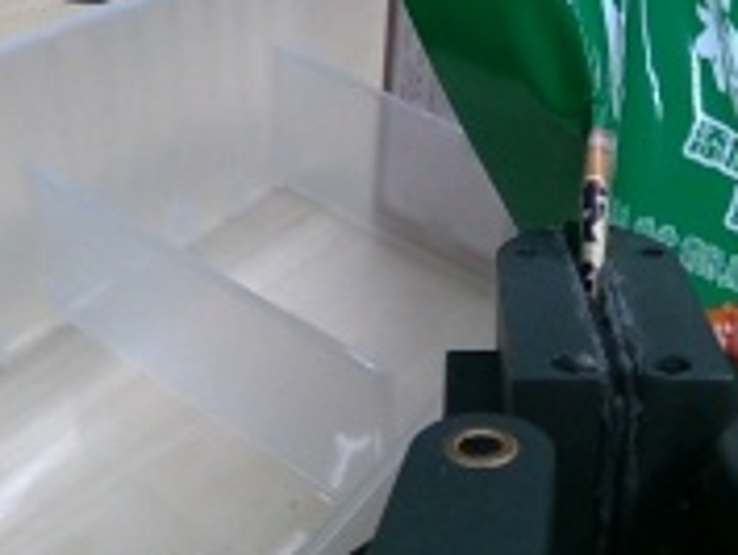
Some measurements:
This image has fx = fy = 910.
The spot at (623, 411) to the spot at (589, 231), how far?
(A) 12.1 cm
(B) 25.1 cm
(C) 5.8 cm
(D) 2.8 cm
D

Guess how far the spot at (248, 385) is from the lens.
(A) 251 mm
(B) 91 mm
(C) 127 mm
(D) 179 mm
A

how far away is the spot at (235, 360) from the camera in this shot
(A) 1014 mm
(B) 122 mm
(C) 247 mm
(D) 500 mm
C

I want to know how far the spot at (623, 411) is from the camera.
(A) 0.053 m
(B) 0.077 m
B

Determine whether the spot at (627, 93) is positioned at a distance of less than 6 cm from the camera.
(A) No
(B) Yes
A

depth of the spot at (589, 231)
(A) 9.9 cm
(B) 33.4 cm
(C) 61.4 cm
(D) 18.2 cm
A

